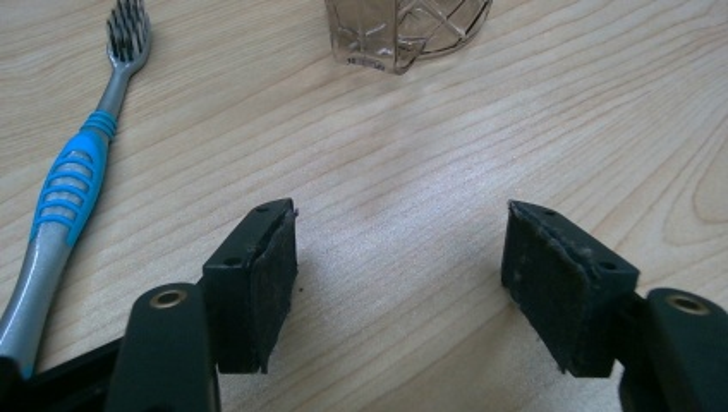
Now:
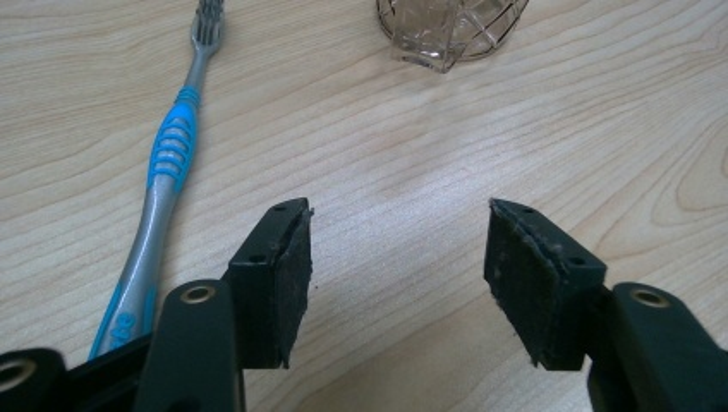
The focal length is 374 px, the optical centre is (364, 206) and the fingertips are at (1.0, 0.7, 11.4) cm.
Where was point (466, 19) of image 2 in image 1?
[422, 9]
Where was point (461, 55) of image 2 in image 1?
[421, 52]
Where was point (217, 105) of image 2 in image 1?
[136, 130]
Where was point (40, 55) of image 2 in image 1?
out of view
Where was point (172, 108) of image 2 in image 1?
[71, 139]
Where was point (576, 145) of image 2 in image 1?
[565, 149]
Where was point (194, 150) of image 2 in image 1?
[100, 188]
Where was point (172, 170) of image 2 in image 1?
[64, 216]
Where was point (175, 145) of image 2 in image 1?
[71, 184]
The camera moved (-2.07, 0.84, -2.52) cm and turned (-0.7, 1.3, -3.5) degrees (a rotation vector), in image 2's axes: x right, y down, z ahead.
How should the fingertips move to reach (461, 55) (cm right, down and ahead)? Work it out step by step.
Same point in image 1: (421, 52)
Lens distortion: small
Without the rotation = (421, 52) rotated by (0.7, -1.3, 3.5) degrees = (422, 51)
Shift in x = 422 - 461 = -39 px
Pixels from centre = 422 - 364 = 58 px
Depth = (focal length * move right - pixels from centre * move ahead) / shift = (374 * (-2.07) - 58 * (-2.52)) / (-39) = (-774.18 - (-146.16)) / (-39) = -628.02 / (-39) = 16.1 cm
Right of the camera = (x - centre x) * depth / focal length = (461 - 364) * 16.1 / 374 = 4.2 cm
Down from the camera = (y - centre y) * depth / focal length = (55 - 206) * 16.1 / 374 = -6.5 cm
From the fingertips = (right, down, depth) - fingertips = (4.2, -6.5, 16.1) - (1.0, 0.7, 11.4) = (3.2, -7.2, 4.7) cm
Would closing now pinch that exact spot? no
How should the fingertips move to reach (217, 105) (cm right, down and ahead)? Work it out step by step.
Same point in image 1: (136, 130)
Lens distortion: small
Without the rotation = (136, 130) rotated by (0.7, -1.3, 3.5) degrees = (129, 110)
Shift in x = 129 - 217 = -88 px
Pixels from centre = 129 - 364 = -235 px
Depth = (focal length * move right - pixels from centre * move ahead) / shift = (374 * (-2.07) - (-235) * (-2.52)) / (-88) = (-774.18 - 592.2) / (-88) = -1366.38 / (-88) = 15.5 cm
Right of the camera = (x - centre x) * depth / focal length = (217 - 364) * 15.5 / 374 = -6.1 cm
Down from the camera = (y - centre y) * depth / focal length = (105 - 206) * 15.5 / 374 = -4.2 cm
From the fingertips = (right, down, depth) - fingertips = (-6.1, -4.2, 15.5) - (1.0, 0.7, 11.4) = (-7.1, -4.9, 4.1) cm
Would closing now pinch that exact spot? no
